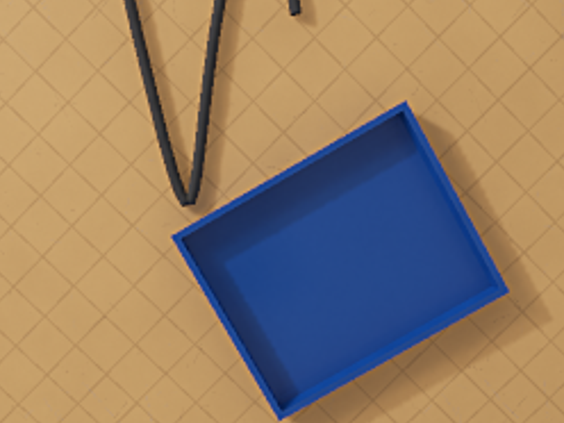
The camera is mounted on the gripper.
Estimate the camera's range to the tray @ (342, 262).
A. 389 mm
B. 114 mm
C. 719 mm
D. 211 mm
Answer: A. 389 mm
Estimate the camera's range to the point at (119, 89).
A. 384 mm
B. 654 mm
Answer: A. 384 mm
Estimate the camera's range to the point at (155, 128).
A. 115 mm
B. 209 mm
C. 380 mm
D. 63 mm
Answer: C. 380 mm
Estimate the camera's range to the point at (21, 62).
A. 381 mm
B. 803 mm
C. 3567 mm
D. 1692 mm
Answer: A. 381 mm
Estimate the camera's range to the point at (301, 299).
A. 388 mm
B. 564 mm
C. 1187 mm
D. 818 mm
Answer: A. 388 mm
Estimate the camera's range to the point at (508, 396).
A. 1923 mm
B. 876 mm
C. 399 mm
Answer: C. 399 mm
